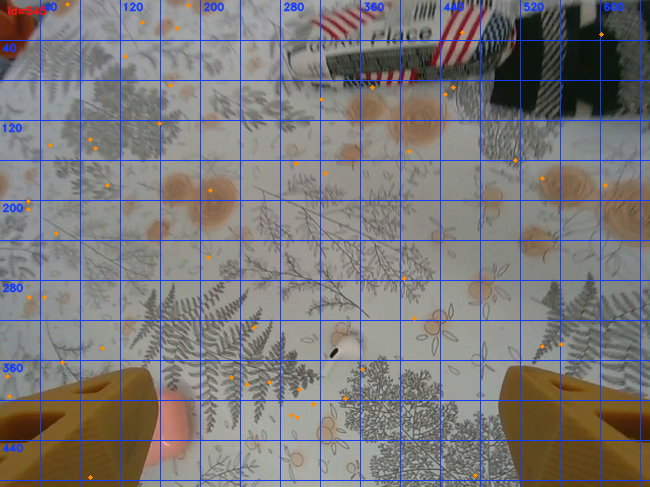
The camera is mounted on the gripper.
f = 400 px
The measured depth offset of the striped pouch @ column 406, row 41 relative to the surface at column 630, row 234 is 0.041 metres.
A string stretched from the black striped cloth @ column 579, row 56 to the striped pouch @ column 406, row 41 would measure 0.110 metres.
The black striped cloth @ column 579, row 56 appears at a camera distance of 0.253 metres.
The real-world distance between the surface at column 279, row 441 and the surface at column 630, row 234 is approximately 0.248 metres.
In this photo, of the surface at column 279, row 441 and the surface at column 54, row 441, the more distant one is the surface at column 279, row 441.
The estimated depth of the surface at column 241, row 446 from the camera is 0.268 metres.
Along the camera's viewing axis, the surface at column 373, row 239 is 0.276 metres out.
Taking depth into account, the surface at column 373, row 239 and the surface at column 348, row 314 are 0.053 metres apart.
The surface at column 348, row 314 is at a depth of 0.268 metres.
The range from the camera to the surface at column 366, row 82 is 0.297 metres.
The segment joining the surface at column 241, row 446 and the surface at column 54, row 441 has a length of 0.232 metres.
